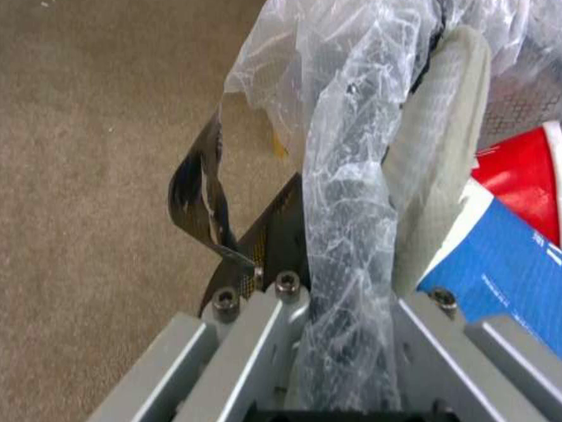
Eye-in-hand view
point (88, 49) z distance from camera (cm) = 59.9
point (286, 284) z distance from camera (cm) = 10.3
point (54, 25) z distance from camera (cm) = 60.0
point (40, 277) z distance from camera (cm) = 41.3
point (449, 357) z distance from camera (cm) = 7.2
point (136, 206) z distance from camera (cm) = 49.5
